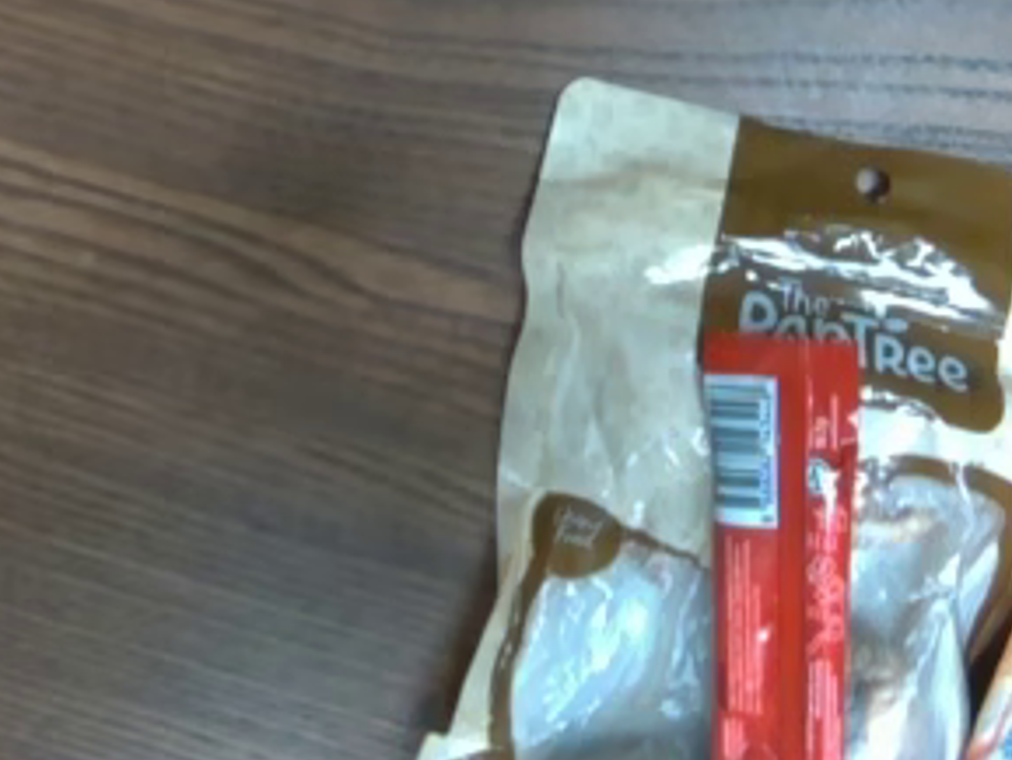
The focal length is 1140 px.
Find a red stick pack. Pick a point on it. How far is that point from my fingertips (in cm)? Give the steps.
Where the fingertips would meet: at (494, 626), depth ≈ 9.5 cm
Red stick pack: at (775, 380), depth ≈ 24.6 cm
Ahead = object depth − fingertip depth = 24.6 − 9.5 = 15.1 cm
Right of the fingertips ≈ 5.9 cm
Down from the fingertips ≈ 0.0 cm
Total distance = √(ahead² + right² + down²) = √(15.1² + 5.9² + 0.0²) = 16.2 cm
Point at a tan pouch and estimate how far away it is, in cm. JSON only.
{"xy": [723, 222], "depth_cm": 26.5}
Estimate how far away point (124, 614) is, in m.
0.30
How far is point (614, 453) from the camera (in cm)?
26.6
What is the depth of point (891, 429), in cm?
25.0
